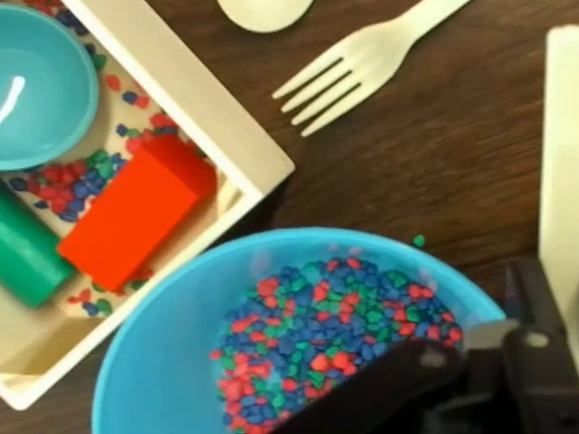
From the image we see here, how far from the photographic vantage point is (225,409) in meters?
0.348

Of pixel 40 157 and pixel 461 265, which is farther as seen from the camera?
pixel 461 265

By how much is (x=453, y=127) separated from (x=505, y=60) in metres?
0.036

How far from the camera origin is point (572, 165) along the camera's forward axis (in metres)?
0.156

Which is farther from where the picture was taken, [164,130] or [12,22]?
[164,130]

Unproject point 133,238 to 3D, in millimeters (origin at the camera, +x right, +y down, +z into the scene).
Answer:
(-60, 9, 304)

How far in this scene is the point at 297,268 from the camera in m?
0.324

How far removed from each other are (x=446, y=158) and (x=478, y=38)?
0.052 metres

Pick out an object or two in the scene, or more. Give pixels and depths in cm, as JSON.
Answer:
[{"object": "blue bowl", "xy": [155, 387], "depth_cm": 31.3}, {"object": "cream spoon", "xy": [570, 131], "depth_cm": 15.6}]

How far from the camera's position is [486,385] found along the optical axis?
0.388 ft

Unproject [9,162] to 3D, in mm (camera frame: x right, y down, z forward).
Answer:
(-101, -20, 293)

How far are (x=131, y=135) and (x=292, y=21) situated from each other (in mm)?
85

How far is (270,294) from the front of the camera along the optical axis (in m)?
0.329

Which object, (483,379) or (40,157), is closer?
(483,379)

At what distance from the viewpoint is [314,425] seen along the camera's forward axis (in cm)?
10.3

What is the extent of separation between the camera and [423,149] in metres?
0.309

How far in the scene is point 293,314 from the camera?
331mm

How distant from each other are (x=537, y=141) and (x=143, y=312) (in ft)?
0.565
